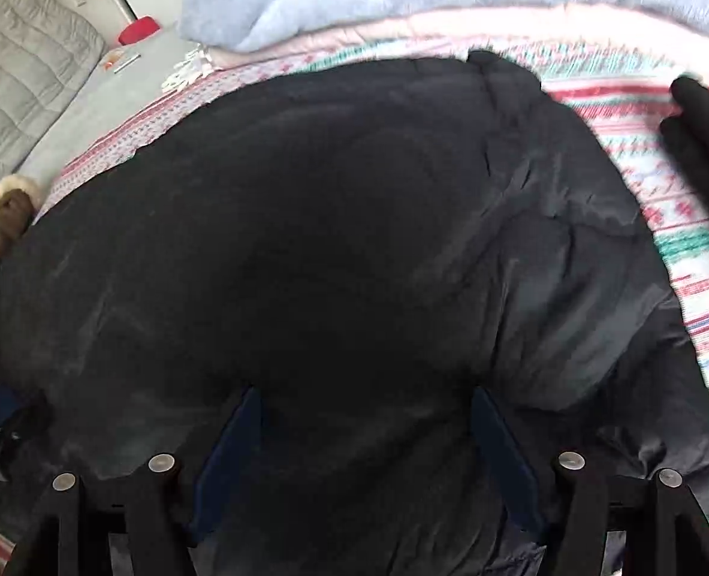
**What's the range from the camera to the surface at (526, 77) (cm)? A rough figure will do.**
About 18 centimeters

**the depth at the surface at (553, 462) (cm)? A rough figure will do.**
About 7 centimeters

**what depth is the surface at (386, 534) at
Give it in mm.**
About 103 millimeters

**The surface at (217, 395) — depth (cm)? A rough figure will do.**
About 14 centimeters

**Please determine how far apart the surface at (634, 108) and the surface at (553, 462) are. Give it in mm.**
About 283 millimeters

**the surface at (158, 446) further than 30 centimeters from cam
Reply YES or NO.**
NO

